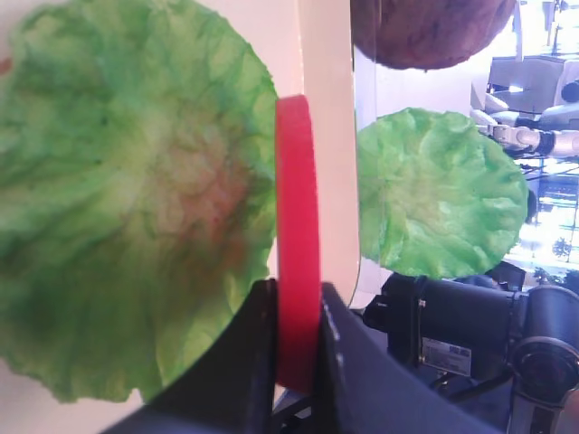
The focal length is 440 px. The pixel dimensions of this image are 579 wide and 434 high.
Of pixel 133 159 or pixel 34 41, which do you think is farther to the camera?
pixel 133 159

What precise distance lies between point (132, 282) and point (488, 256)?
22.8 centimetres

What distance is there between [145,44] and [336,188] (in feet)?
0.481

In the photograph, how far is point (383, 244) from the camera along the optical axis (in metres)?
0.305

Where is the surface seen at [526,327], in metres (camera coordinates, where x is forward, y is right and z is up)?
(0.418, 0.221, -0.122)

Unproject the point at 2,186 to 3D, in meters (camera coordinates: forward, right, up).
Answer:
(0.092, -0.059, 0.002)

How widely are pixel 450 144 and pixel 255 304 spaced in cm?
20.1

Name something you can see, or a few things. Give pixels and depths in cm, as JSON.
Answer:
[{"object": "held tomato slice", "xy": [297, 244], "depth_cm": 9.5}]

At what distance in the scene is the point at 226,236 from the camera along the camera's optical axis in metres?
0.156

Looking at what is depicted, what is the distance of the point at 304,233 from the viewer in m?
0.095

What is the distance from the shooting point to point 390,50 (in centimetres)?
23.3

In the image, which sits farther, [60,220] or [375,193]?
[375,193]

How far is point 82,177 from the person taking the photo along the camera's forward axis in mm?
108

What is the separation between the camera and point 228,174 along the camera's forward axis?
0.154 m

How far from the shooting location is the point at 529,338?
40.7cm

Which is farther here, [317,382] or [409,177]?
[409,177]

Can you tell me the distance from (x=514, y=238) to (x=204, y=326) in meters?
0.201

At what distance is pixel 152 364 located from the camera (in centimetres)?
13.0
